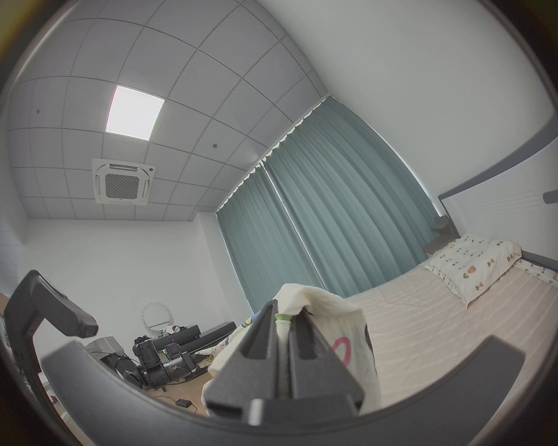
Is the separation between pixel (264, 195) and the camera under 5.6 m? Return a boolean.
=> True
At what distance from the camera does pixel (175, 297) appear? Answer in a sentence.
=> In camera coordinates, pixel (175, 297) has a depth of 2.17 m.
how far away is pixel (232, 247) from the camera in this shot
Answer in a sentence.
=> Pixel (232, 247) sits 3.07 m from the camera.
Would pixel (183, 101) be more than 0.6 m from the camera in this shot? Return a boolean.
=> True
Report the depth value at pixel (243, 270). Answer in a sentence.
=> From the lens, pixel (243, 270) is about 2.86 m away.
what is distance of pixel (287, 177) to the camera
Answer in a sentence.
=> Relative to the camera, pixel (287, 177) sits at a depth of 2.28 m.
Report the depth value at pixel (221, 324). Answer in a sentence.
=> Pixel (221, 324) appears at a camera distance of 2.42 m.
